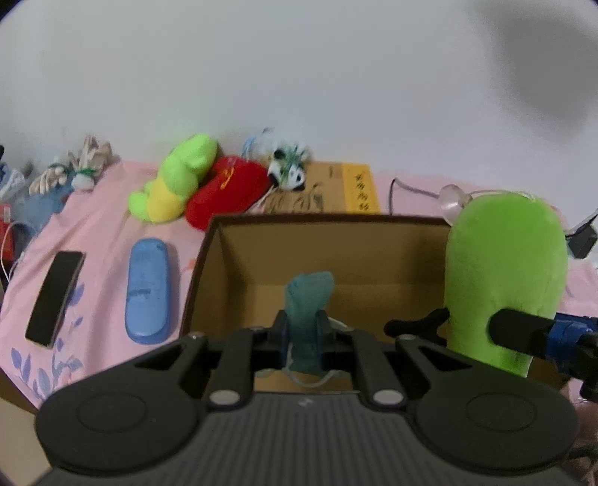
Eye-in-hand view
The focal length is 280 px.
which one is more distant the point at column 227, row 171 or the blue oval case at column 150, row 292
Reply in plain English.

Of the point at column 227, row 171 and the blue oval case at column 150, row 292, the one with the larger depth is the point at column 227, row 171.

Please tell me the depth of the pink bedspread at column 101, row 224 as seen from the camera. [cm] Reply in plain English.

Along the camera's viewing axis, the pink bedspread at column 101, row 224 is 38.3 cm out.

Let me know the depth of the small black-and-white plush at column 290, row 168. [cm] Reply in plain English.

The range from the camera to the small black-and-white plush at column 290, row 168 is 43.4 cm.

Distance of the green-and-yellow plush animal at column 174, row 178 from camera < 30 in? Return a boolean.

true

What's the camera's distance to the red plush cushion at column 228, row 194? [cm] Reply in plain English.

The depth of the red plush cushion at column 228, row 194 is 38.7 cm.

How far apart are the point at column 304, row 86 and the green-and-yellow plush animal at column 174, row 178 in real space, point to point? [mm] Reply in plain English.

From the point at column 304, row 86 to the green-and-yellow plush animal at column 174, row 178 it is 259 mm.

